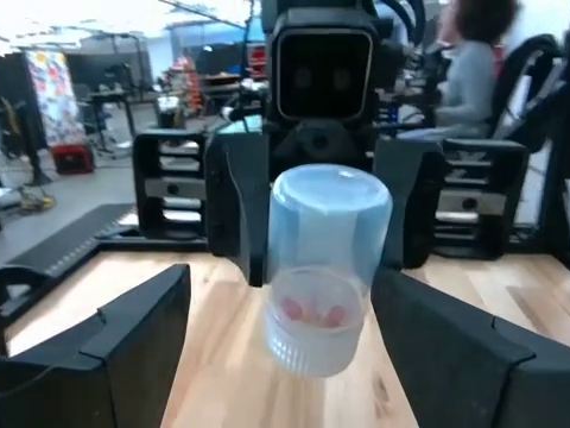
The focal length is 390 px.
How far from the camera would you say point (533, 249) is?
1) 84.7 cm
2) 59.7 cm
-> 2
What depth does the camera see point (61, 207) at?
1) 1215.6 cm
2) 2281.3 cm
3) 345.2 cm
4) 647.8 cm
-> 3
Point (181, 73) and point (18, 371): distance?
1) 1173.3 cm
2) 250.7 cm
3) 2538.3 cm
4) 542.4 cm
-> 4
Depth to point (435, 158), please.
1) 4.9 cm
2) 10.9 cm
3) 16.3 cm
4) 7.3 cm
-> 3
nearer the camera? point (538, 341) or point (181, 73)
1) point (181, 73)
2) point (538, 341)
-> 2
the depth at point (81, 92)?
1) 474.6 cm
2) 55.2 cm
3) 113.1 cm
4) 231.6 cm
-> 1
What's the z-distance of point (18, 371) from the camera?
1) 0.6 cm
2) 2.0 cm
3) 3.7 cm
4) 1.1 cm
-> 3
